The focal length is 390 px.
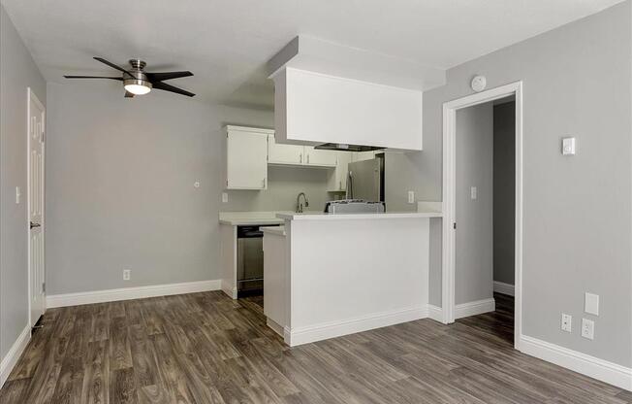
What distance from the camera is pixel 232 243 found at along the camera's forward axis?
15.8 feet

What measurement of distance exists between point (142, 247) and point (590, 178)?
14.9ft

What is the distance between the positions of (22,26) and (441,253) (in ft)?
12.9

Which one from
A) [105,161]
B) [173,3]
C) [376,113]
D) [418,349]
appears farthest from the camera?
[105,161]

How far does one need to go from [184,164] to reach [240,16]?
2.69 meters

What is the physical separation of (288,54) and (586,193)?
2403 mm

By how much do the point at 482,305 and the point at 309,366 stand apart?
220cm

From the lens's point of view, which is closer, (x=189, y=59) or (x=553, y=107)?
(x=553, y=107)

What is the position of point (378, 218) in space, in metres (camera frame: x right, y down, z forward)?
(0.56, 0.14, 3.48)

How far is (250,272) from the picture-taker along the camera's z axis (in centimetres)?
482

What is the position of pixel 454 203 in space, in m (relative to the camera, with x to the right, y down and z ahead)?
(1.33, 0.01, 3.73)

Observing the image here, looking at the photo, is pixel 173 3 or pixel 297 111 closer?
pixel 173 3

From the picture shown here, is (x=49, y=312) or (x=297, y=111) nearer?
(x=297, y=111)

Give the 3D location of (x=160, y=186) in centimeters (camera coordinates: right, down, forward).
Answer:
(-193, -19, 482)

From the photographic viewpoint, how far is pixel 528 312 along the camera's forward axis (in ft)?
9.86

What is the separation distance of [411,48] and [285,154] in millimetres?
2579

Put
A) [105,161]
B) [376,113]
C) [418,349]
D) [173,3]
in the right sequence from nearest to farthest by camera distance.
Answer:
1. [173,3]
2. [418,349]
3. [376,113]
4. [105,161]

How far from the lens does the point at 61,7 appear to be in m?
2.57

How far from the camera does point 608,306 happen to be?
253cm

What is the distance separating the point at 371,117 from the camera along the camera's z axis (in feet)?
12.3

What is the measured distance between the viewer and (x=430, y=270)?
3902 mm

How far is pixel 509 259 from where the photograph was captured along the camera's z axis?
16.4ft

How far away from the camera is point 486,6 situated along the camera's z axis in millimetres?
2518
